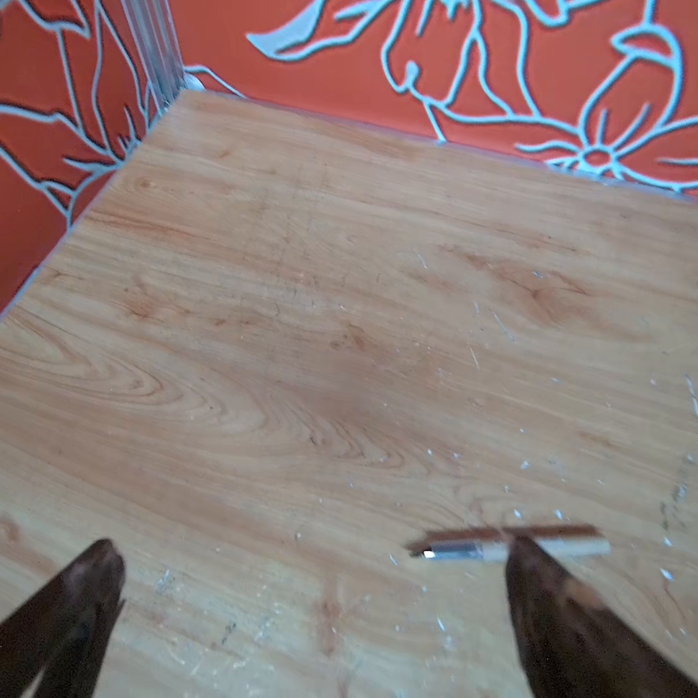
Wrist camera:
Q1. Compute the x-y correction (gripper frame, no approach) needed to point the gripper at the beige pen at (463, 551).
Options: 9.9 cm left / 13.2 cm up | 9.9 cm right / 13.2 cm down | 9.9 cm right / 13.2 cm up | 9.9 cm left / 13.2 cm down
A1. 9.9 cm right / 13.2 cm down

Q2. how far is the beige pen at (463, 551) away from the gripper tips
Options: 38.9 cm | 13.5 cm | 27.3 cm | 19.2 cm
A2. 19.2 cm

